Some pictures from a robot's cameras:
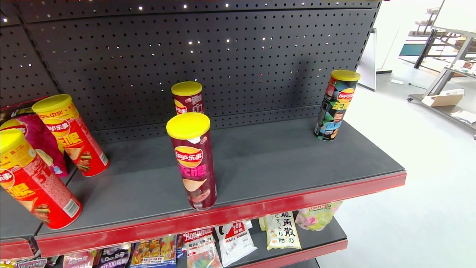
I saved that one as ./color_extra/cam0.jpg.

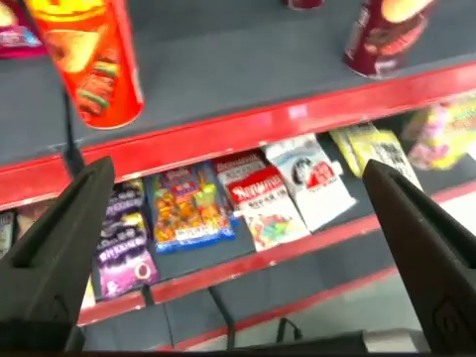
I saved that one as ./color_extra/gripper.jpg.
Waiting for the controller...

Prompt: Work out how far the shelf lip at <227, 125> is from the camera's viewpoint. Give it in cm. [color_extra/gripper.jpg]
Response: 31.8 cm or so.

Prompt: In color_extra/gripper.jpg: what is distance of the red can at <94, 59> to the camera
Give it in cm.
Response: Around 24.3 cm.

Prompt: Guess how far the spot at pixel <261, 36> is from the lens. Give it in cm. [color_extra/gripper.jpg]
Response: Approximately 40.9 cm.

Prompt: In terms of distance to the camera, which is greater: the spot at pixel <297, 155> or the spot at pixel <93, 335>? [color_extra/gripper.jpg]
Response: The spot at pixel <93, 335> is farther.

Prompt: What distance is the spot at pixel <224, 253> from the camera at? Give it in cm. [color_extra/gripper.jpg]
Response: Its depth is about 66.6 cm.

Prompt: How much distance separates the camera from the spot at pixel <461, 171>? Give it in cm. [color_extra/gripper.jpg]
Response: About 86.3 cm.

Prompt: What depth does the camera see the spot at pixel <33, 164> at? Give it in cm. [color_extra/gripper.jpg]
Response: I'd estimate 27.2 cm.

